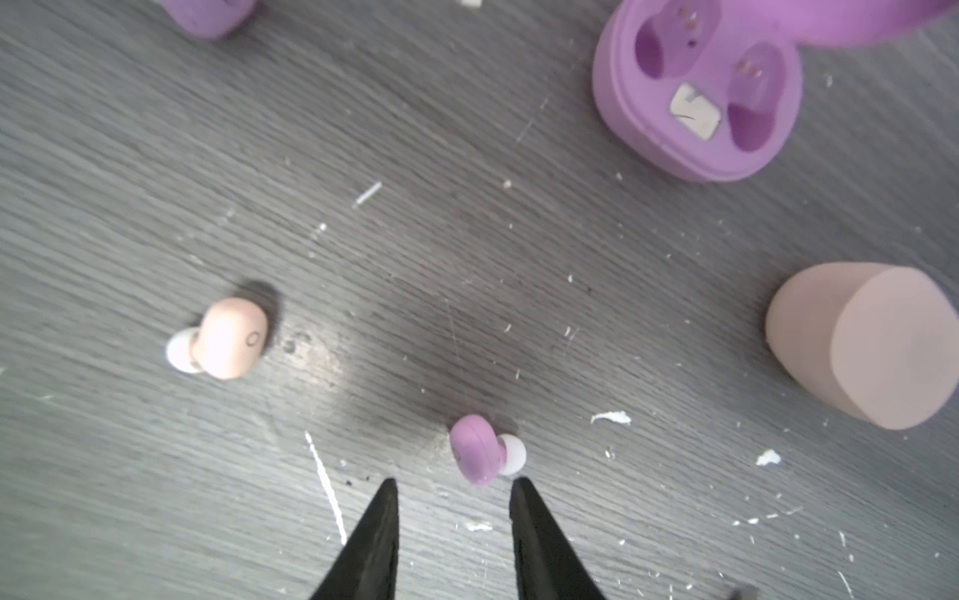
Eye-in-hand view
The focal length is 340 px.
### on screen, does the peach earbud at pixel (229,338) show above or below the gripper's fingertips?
above

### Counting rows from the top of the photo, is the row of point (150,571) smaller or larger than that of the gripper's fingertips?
larger

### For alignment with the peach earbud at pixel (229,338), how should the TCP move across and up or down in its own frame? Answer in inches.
left 2.4, up 1.5

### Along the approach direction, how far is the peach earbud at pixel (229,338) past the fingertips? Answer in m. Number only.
0.016

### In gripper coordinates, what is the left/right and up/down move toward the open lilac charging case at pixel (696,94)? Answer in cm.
right 6.4, up 9.4

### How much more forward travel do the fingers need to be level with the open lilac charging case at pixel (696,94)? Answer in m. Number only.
0.040

